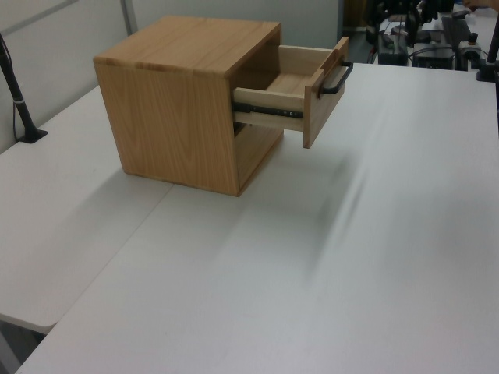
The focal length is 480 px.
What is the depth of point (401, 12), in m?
0.968
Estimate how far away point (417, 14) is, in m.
0.973
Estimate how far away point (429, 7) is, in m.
0.975
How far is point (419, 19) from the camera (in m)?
0.987
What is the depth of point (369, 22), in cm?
96.2
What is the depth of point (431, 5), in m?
0.972
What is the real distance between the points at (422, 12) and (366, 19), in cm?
13.7
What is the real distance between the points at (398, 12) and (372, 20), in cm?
5.4
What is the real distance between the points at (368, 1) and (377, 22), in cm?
4.6
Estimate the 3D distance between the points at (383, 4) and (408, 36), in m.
0.097
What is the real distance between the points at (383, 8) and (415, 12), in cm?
6.5
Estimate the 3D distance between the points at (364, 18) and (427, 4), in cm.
13.2
